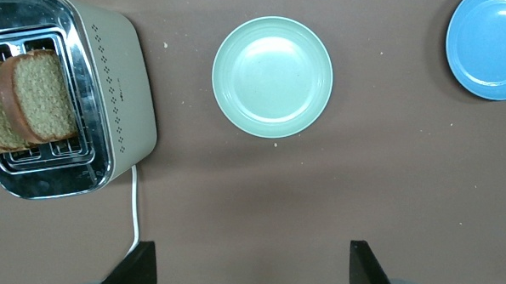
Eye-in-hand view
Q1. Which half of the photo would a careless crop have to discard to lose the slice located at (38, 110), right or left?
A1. left

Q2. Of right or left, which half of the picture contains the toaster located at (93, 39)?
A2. left

